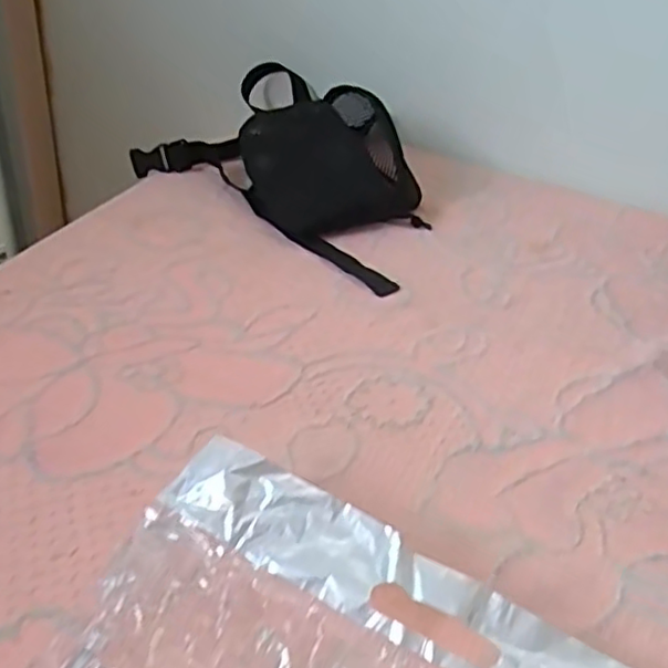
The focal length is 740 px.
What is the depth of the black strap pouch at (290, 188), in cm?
77.6
